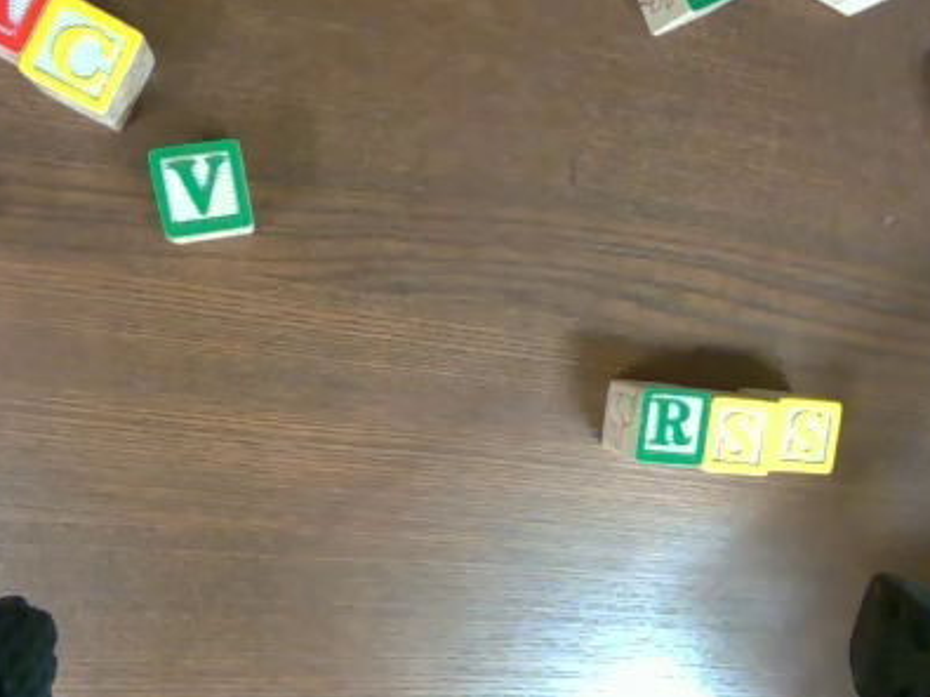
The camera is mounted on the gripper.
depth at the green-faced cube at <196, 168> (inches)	10.1
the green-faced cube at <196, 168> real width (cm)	3.0
